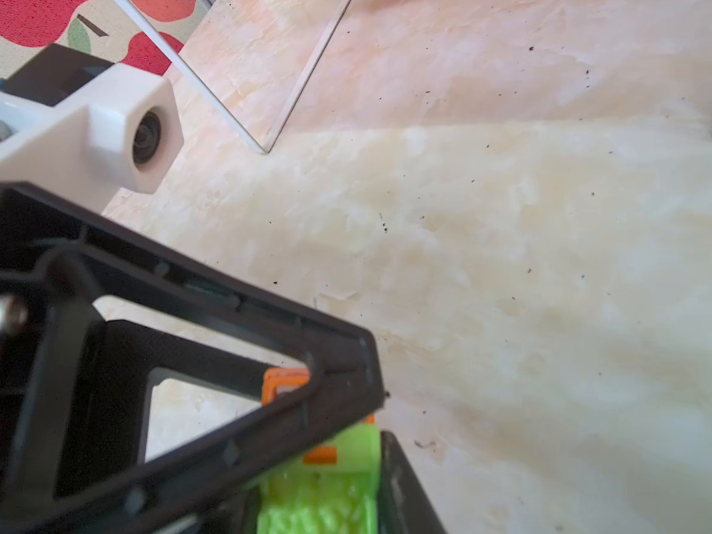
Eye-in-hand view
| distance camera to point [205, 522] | 0.07m |
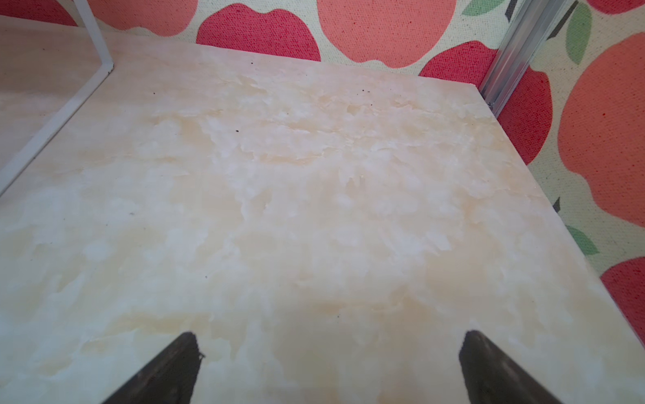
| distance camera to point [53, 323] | 0.16m |
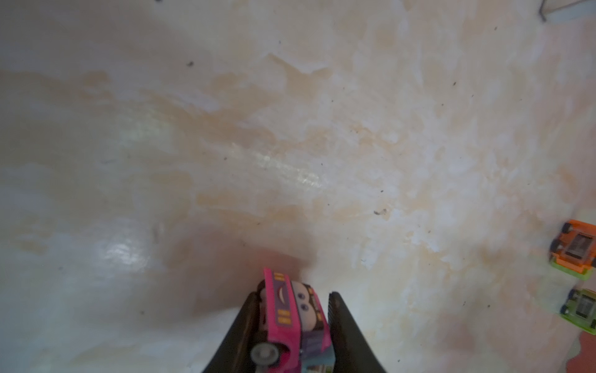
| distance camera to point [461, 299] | 0.18m |
